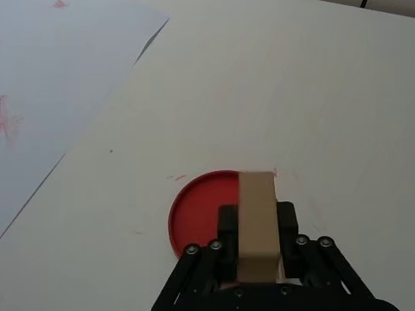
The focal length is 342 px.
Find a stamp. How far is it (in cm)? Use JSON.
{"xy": [257, 224], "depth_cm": 15.5}
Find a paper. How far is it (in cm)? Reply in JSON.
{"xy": [32, 75], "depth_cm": 25.5}
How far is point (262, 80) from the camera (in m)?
0.274
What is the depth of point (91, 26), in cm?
29.2
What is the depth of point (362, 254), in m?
0.195
